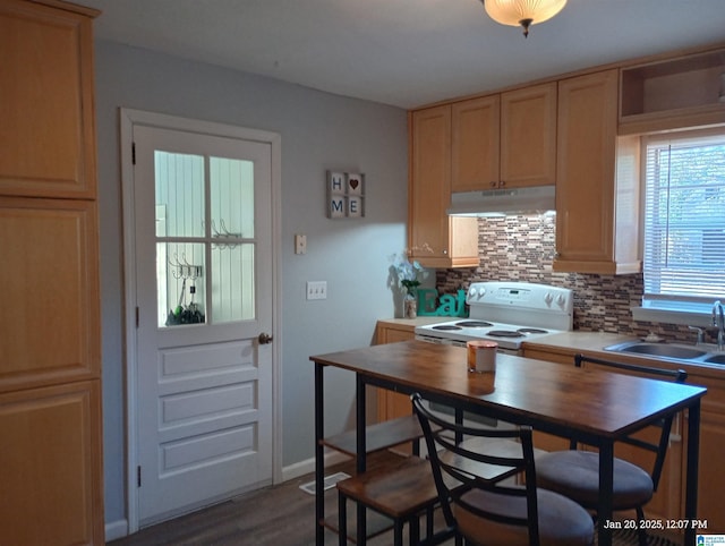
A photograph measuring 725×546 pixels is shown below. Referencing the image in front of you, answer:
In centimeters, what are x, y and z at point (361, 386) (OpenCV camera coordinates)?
(0, 46, 225)

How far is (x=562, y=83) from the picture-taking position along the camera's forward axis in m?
3.20

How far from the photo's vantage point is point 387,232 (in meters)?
3.99

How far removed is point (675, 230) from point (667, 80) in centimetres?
82

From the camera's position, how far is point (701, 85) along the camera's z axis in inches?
116

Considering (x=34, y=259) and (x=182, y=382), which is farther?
(x=182, y=382)

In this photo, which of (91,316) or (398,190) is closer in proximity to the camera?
(91,316)

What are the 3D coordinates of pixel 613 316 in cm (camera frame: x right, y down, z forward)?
(150, 26, 336)

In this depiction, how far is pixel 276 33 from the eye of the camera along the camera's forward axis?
2559 millimetres

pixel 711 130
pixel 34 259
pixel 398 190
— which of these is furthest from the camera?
pixel 398 190

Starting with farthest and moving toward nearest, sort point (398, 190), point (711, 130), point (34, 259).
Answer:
1. point (398, 190)
2. point (711, 130)
3. point (34, 259)

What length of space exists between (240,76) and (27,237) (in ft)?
5.03

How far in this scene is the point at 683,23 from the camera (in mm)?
2430

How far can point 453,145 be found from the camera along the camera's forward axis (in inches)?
149

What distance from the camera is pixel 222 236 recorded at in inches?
122

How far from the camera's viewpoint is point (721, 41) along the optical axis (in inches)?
104

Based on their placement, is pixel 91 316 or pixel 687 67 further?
pixel 687 67

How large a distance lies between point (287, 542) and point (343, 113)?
254cm

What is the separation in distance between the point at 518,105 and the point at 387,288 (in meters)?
1.48

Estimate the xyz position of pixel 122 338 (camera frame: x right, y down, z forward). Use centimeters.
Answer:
(-118, 32, 277)

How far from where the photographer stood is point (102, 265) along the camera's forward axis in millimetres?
2695

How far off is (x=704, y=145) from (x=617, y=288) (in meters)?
0.89

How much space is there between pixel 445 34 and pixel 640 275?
1773 millimetres
